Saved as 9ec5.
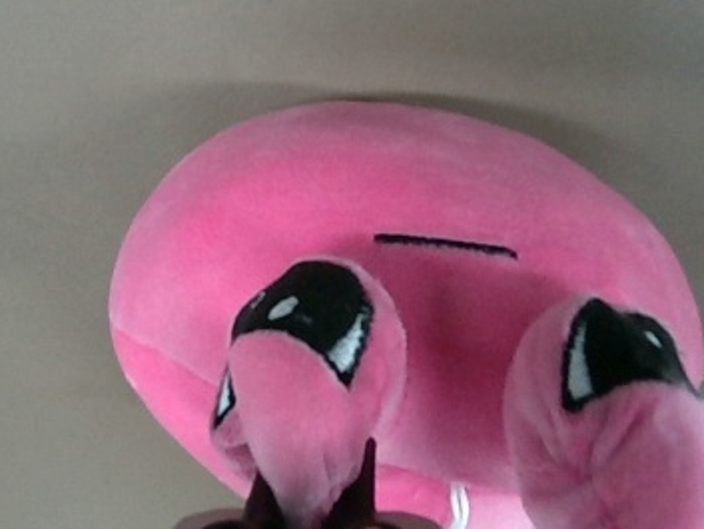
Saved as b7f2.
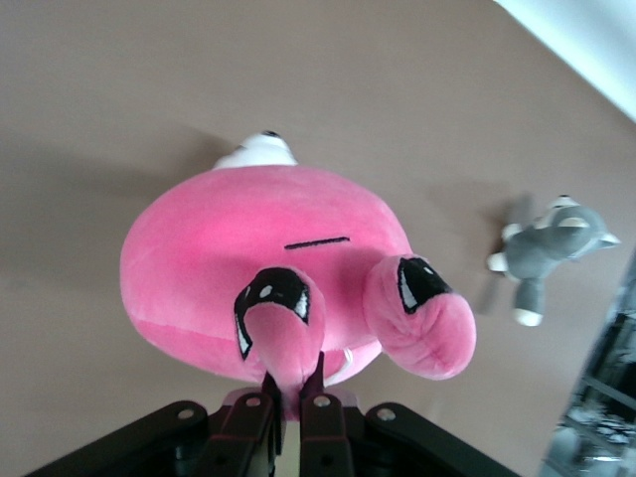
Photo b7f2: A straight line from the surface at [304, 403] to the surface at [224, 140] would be 19.4 inches long.
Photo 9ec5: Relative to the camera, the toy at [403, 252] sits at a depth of 8.4 inches.
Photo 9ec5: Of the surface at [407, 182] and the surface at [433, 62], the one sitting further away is the surface at [433, 62].
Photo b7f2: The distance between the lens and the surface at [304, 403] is 4.7 inches.
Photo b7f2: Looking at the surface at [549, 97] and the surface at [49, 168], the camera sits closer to the surface at [49, 168].
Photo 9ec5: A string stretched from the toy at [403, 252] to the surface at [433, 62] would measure 4.2 inches.
